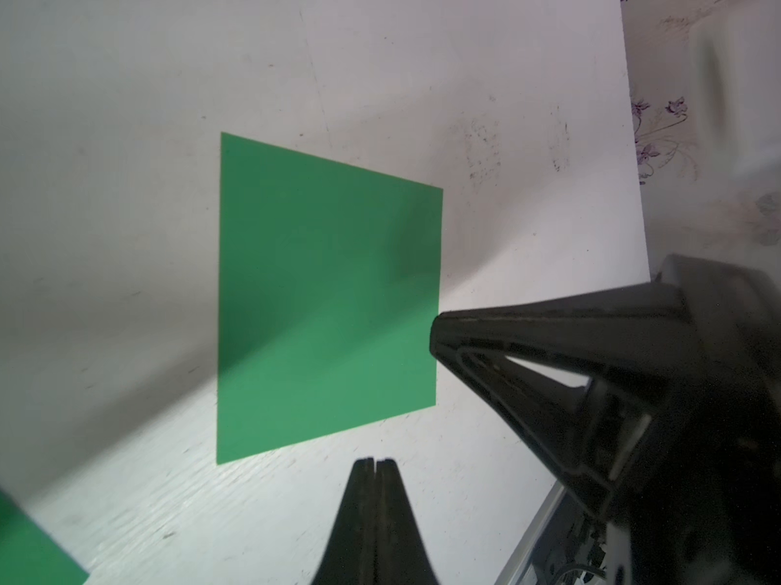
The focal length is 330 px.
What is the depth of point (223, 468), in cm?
12.8
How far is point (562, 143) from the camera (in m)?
0.266
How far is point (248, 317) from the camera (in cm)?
13.0
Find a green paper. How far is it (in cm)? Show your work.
Pixel: (331, 230)
Endpoints: (327, 433), (331, 161)
Size in pixels = √((331 − 327)² + (433 − 161)²) = 272 px
Real size ≈ 11.8 cm
Depth = focal length × real size ÷ size in pixels = 330 × 11.8 ÷ 272 = 14.3 cm
